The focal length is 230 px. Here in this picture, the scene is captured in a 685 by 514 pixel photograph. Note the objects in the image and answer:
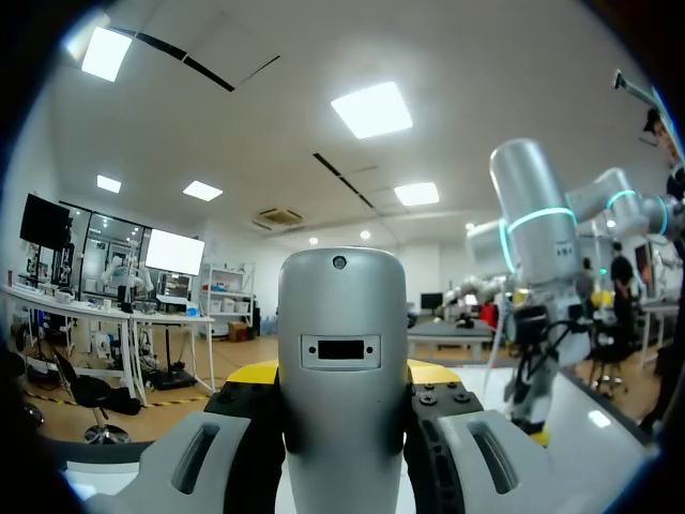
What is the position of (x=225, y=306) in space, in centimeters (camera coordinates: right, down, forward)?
(-255.9, 87.4, 419.9)

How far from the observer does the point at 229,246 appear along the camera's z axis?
462.6 cm

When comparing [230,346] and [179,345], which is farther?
[230,346]

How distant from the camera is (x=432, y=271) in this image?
15.828ft

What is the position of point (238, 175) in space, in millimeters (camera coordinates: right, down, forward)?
(-1584, -1300, 2823)

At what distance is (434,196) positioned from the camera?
332.1 cm

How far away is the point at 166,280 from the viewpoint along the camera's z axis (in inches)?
63.85

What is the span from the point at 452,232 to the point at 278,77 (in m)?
4.42

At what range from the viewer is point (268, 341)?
14.563 feet

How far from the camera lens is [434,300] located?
15.308 ft

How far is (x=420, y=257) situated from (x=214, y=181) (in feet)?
14.40

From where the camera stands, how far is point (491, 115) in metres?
1.53

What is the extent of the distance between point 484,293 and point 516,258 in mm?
1458

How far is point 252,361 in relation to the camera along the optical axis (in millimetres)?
2870

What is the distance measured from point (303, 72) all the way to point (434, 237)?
440.0cm

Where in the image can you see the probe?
(344, 353)

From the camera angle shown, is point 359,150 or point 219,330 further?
point 219,330

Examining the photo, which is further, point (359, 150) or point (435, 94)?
point (359, 150)
